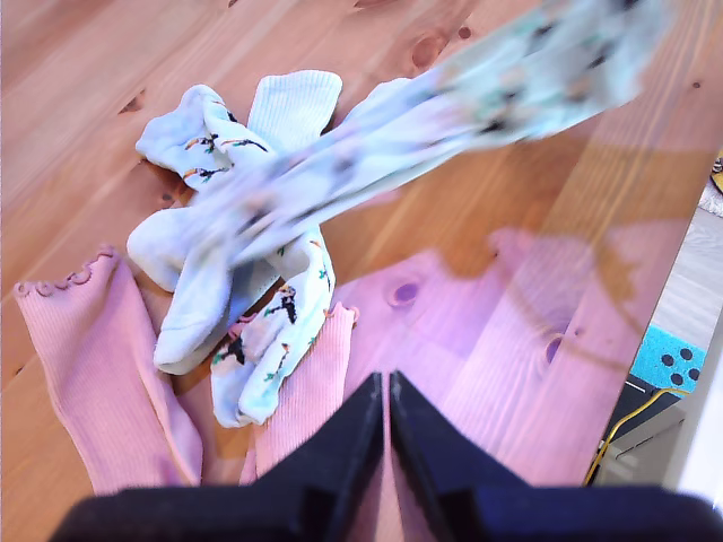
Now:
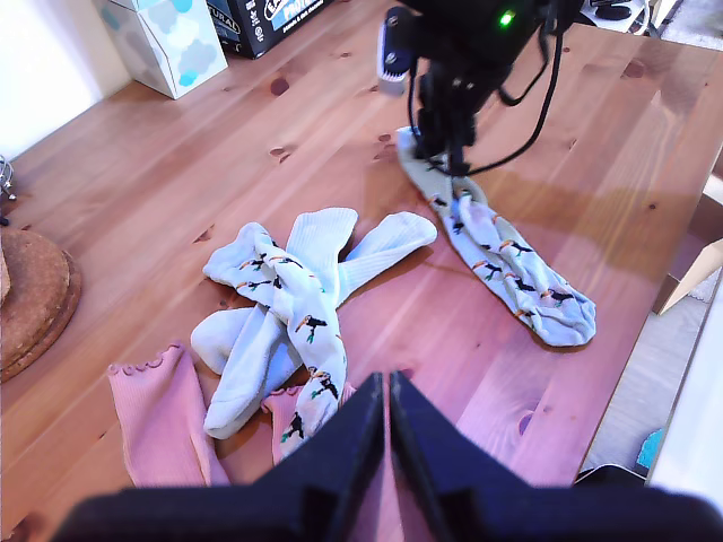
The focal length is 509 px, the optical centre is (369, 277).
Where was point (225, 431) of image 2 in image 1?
[183, 365]
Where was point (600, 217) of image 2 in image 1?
[637, 95]
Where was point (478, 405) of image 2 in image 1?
[497, 328]
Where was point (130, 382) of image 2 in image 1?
[48, 305]
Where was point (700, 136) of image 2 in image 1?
out of view
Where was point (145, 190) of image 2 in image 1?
[46, 39]
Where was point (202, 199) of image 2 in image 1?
[126, 53]
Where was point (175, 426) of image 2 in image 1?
[117, 358]
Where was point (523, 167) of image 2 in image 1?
hidden
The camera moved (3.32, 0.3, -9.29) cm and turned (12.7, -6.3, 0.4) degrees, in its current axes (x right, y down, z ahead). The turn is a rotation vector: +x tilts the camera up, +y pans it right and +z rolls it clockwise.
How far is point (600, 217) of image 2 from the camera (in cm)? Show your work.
In image 1: (637, 95)
Lens distortion: small
With the camera's turn undone = (637, 95) rotated by (-12.7, 6.3, -0.4) degrees = (695, 205)
Shift in x = 695 − 600 = 95 px
Pixels from centre = 695 − 369 = 326 px
Depth = (focal length × move right − pixels from centre × move ahead) ÷ shift = (509 × 3.32 − 326 × (-9.29)) ÷ 95 = (1689.88 − (-3028.54)) ÷ 95 = 4718.42 ÷ 95 = 49.7 cm
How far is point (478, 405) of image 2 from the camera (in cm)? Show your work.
In image 1: (497, 328)
Lens distortion: small
With the camera's turn undone = (497, 328) rotated by (-12.7, 6.3, -0.4) degrees = (568, 450)
Shift in x = 568 − 478 = 90 px
Pixels from centre = 568 − 369 = 199 px
Depth = (focal length × move right − pixels from centre × move ahead) ÷ shift = (509 × 3.32 − 199 × (-9.29)) ÷ 90 = (1689.88 − (-1848.71)) ÷ 90 = 3538.59 ÷ 90 = 39.3 cm
